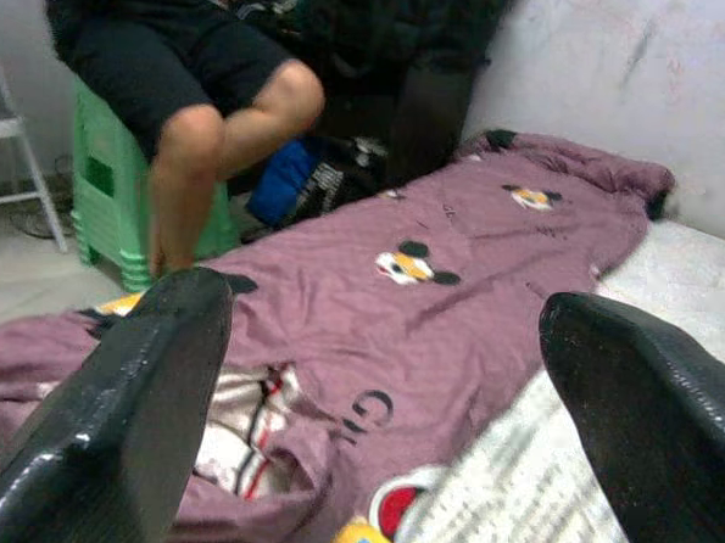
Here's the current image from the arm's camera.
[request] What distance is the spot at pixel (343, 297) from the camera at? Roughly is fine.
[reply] Around 70 cm
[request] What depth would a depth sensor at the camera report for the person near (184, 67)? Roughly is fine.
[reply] Around 95 cm
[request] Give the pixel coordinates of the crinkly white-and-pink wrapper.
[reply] Not in this picture
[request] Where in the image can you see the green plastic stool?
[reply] (105, 199)
